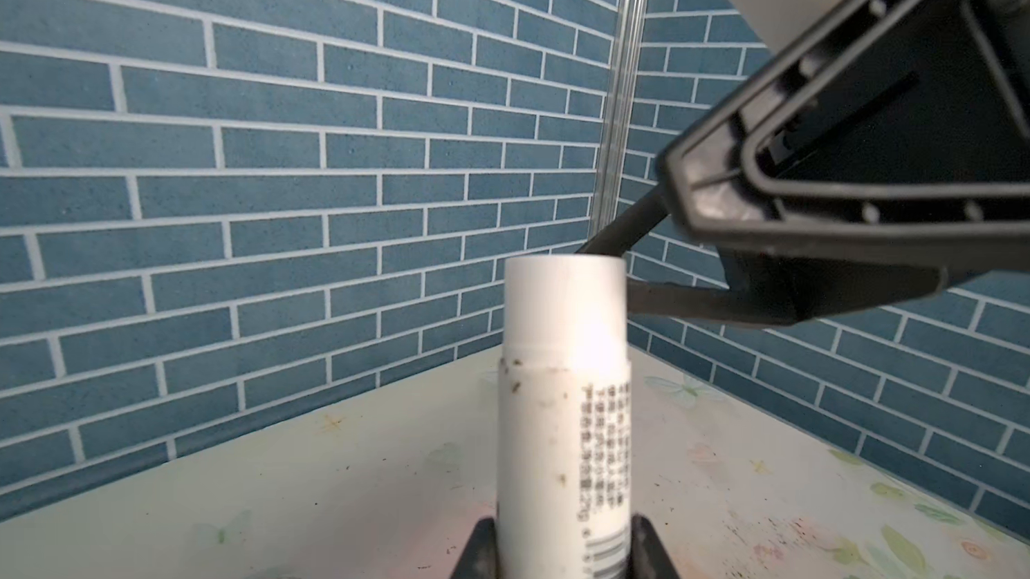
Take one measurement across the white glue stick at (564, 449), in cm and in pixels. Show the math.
True span: about 2.3 cm
Endpoints: (500, 449), (630, 451)
Span in pixels = sqrt((630 - 500)^2 + (451 - 449)^2) = 130 px
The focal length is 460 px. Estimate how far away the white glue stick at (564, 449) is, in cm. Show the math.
Depth = focal length * true span / span in pixels = 460 * 2.3 / 130 = 8.1 cm
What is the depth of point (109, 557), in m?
0.355
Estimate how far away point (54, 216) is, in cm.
36.4
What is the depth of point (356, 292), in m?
0.565
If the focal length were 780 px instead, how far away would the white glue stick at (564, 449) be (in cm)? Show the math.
Depth = focal length * true span / span in pixels = 780 * 2.3 / 130 = 13.8 cm
